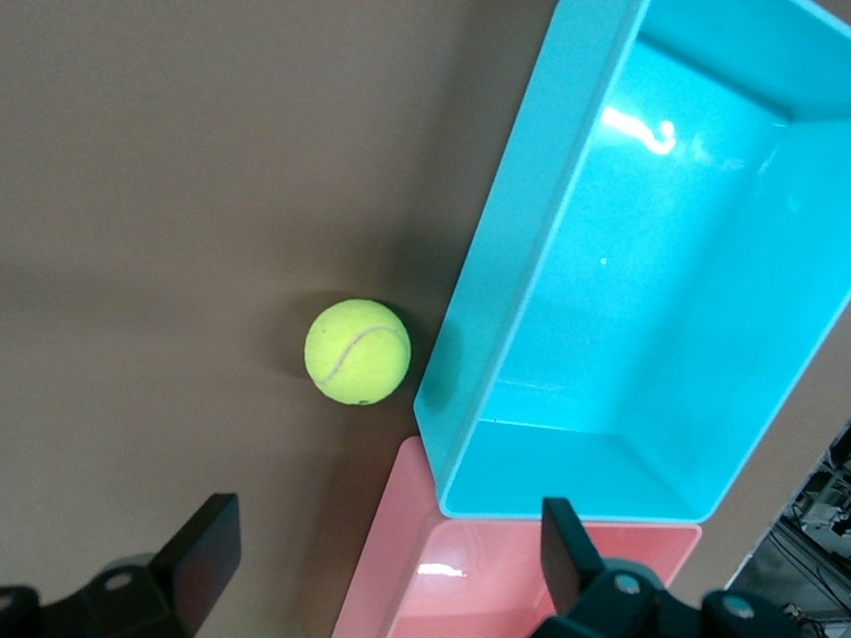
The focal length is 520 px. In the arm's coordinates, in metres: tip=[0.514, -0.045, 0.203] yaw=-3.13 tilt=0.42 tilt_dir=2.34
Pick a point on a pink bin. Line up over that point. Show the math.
Pink bin: pixel (399, 573)
Going straight down, the gripper lands at: (326, 315)
Gap right in the image ≈ 0.028 m
Gap up in the image ≈ -0.180 m
Image right, in the arm's axes = (cos(yaw), sin(yaw)) = (cos(-3.13), sin(-3.13)) = (-1.000, -0.012)
Image up, in the arm's axes = (-sin(yaw), cos(yaw)) = (0.012, -1.000)
Move = gap right × image right + gap up × image up = 0.028 × (-1.000, -0.012) + (-0.180) × (0.012, -1.000) = (-0.030, 0.180) m
New position = tip + move = (0.514, -0.045) + (-0.030, 0.180) = (0.484, 0.135) m
Distance to move = √((-0.030)² + 0.180²) = 0.182 m
Lined up before the move (within 0.02 m)? 0.182 ≥ 0.02, so no
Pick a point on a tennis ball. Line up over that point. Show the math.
Tennis ball: pixel (355, 350)
Going straight down, the gripper lands at: (326, 315)
Gap right in the image ≈ 0.013 m
Gap up in the image ≈ -0.014 m
Image right, in the arm's axes = (cos(yaw), sin(yaw)) = (cos(-3.13), sin(-3.13)) = (-1.000, -0.012)
Image up, in the arm's axes = (-sin(yaw), cos(yaw)) = (0.012, -1.000)
Move = gap right × image right + gap up × image up = 0.013 × (-1.000, -0.012) + (-0.014) × (0.012, -1.000) = (-0.013, 0.014) m
New position = tip + move = (0.514, -0.045) + (-0.013, 0.014) = (0.501, -0.031) m
Distance to move = √((-0.013)² + 0.014²) = 0.019 m
Lined up before the move (within 0.02 m)? 0.019 < 0.02, so yes
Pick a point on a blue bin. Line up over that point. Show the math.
Blue bin: pixel (529, 227)
Going straight down, the gripper lands at: (326, 315)
Gap right in the image ≈ 0.107 m
Gap up in the image ≈ 0.055 m
Image right, in the arm's axes = (cos(yaw), sin(yaw)) = (cos(-3.13), sin(-3.13)) = (-1.000, -0.012)
Image up, in the arm's axes = (-sin(yaw), cos(yaw)) = (0.012, -1.000)
Move = gap right × image right + gap up × image up = 0.107 × (-1.000, -0.012) + 0.055 × (0.012, -1.000) = (-0.106, -0.056) m
New position = tip + move = (0.514, -0.045) + (-0.106, -0.056) = (0.408, -0.101) m
Distance to move = √((-0.106)² + (-0.056)²) = 0.120 m
Lined up before the move (within 0.02 m)? 0.120 ≥ 0.02, so no
